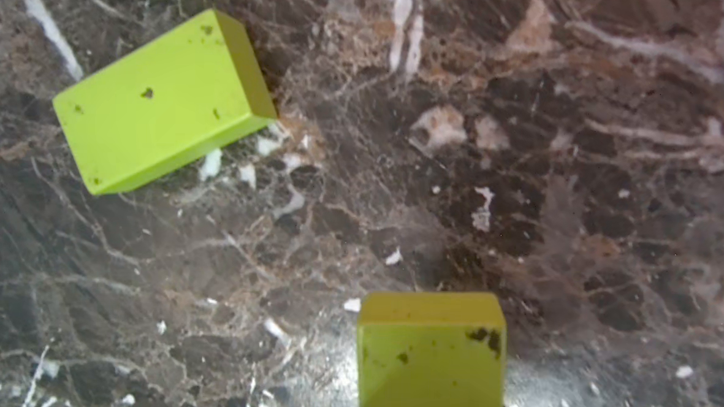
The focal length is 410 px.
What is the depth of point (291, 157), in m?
0.130
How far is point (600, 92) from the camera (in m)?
0.115
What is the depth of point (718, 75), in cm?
11.0
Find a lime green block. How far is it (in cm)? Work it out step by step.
Position in the image: (182, 96)
Edge pixels: (70, 147), (255, 59)
Size in pixels = sqrt((255 - 70)^2 + (147 - 59)^2) = 205 px
Actual size: about 6.3 cm
Distance from the camera = focal length * actual size / size in pixels = 410 * 6.3 / 205 = 12.6 cm
